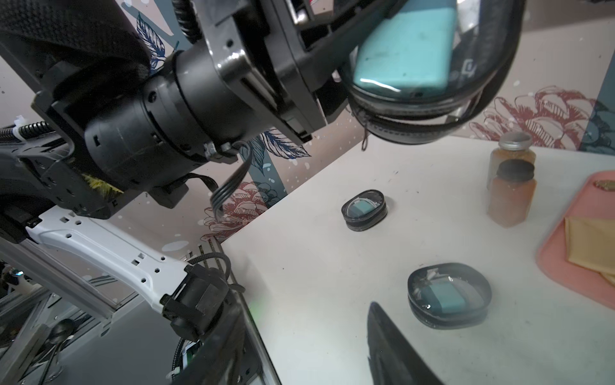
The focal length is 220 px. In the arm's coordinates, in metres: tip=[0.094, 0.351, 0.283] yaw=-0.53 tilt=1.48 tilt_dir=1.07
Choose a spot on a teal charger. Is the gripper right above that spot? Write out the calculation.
Teal charger: pixel (402, 60)
Going straight down, the gripper lands: below the picture
Offset right in the picture ≈ 0.066 m
Offset up in the picture ≈ 0.054 m
Picture right, in the arm's axes = (cos(yaw), sin(yaw)) = (cos(-0.53), sin(-0.53)) = (0.863, -0.506)
Picture up, in the arm's axes = (-sin(yaw), cos(yaw)) = (0.506, 0.863)
Move = offset right · picture right + offset up · picture up = 0.066 · (0.863, -0.506) + 0.054 · (0.506, 0.863) = (0.084, 0.013) m
Target = tip + move = (0.094, 0.351) + (0.084, 0.013) = (0.178, 0.364) m
Distance to move = √(0.084² + 0.013²) = 0.085 m
Lined up (within 0.02 m)? 0.085 ≥ 0.02, so no
